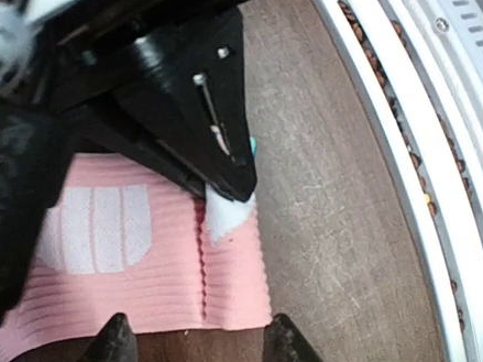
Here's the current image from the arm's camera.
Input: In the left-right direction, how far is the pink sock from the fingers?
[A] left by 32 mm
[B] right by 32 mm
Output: A
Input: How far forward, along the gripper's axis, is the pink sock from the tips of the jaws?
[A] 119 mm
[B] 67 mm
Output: B
